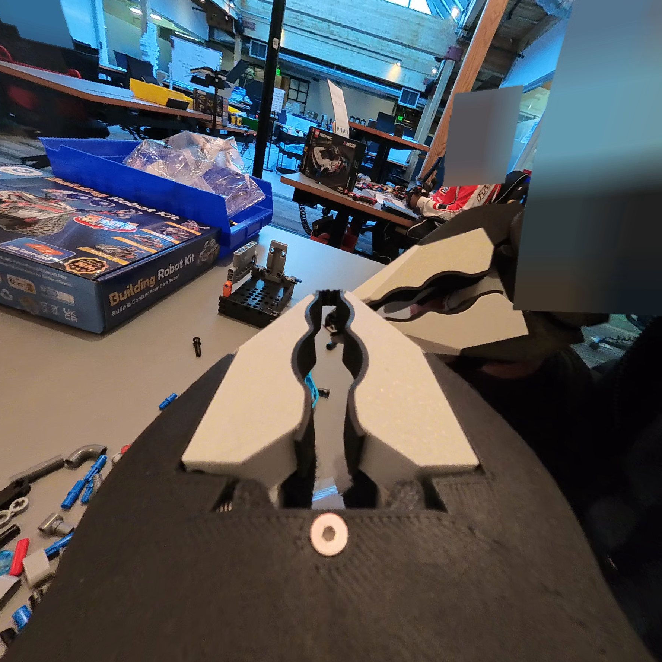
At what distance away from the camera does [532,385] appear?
259mm

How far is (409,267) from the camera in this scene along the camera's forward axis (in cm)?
15.4

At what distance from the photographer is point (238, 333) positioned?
35.1cm

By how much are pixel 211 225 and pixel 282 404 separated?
0.449 meters

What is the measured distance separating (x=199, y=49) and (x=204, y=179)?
232.50 inches

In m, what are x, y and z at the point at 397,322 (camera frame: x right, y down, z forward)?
(0.033, -0.004, 0.146)

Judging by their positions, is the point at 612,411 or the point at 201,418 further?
the point at 612,411

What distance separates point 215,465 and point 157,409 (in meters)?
0.217

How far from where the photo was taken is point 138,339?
30.0cm

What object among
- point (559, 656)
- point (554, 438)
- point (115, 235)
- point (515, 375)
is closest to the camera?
point (559, 656)

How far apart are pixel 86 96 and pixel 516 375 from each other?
2.387m

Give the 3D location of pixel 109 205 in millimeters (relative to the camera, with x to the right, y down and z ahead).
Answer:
(-298, -169, 403)

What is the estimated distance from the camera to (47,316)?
0.936ft

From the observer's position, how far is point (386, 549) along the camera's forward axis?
1.88 inches

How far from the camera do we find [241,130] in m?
3.119

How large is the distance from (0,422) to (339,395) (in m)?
0.257

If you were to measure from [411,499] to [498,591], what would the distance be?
1.7 centimetres

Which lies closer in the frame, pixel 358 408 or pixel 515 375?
pixel 358 408

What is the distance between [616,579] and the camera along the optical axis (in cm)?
20.9

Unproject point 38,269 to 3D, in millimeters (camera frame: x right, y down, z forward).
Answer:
(-257, -54, 263)

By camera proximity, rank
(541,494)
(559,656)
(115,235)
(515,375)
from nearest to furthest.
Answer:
(559,656), (541,494), (515,375), (115,235)

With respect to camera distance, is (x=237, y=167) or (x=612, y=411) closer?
(x=612, y=411)

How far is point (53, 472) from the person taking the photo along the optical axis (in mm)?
190
